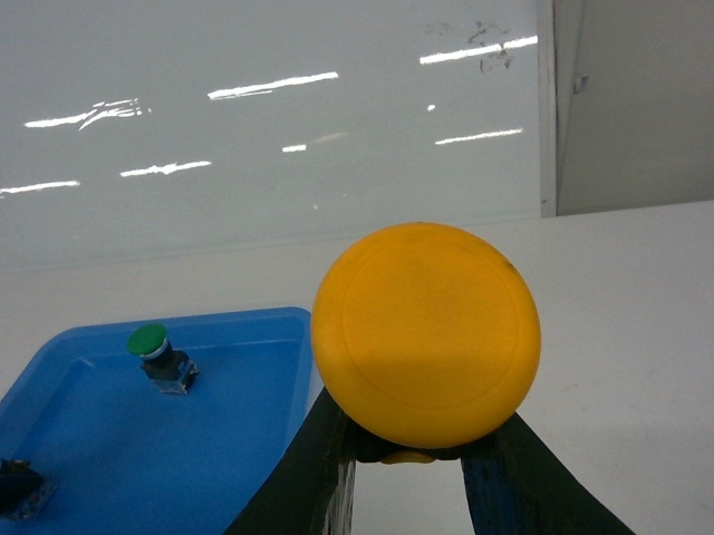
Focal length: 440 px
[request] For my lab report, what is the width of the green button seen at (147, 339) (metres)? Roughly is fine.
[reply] 0.04
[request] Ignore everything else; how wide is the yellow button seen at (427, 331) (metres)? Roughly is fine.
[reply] 0.04
